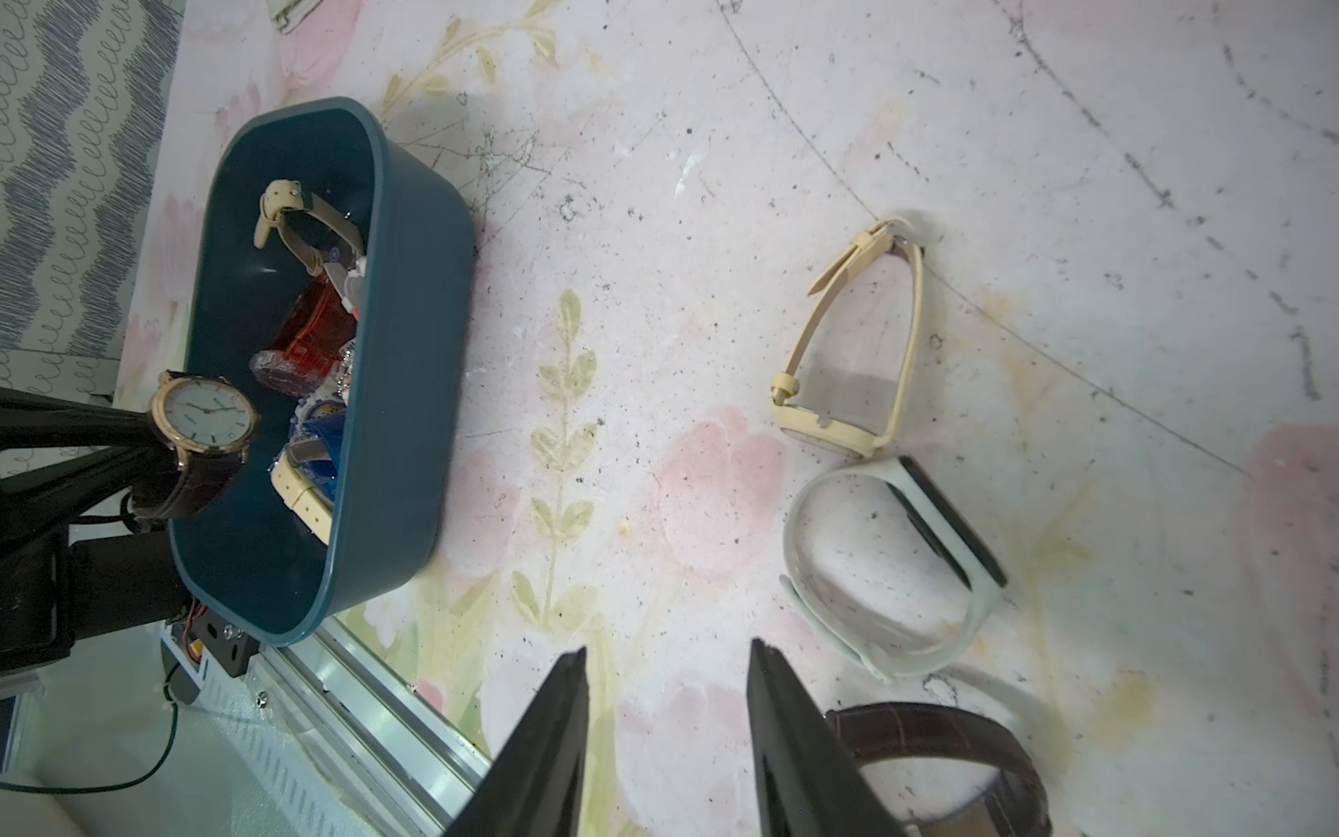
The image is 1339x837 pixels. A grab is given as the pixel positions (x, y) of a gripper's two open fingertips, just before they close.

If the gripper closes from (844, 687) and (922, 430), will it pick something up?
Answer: No

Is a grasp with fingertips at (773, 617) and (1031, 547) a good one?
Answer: Yes

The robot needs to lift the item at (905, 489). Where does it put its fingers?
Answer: [[757, 534], [1040, 595]]

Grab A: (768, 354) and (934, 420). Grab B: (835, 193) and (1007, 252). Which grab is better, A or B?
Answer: A

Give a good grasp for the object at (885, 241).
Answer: [[777, 315], [954, 359]]

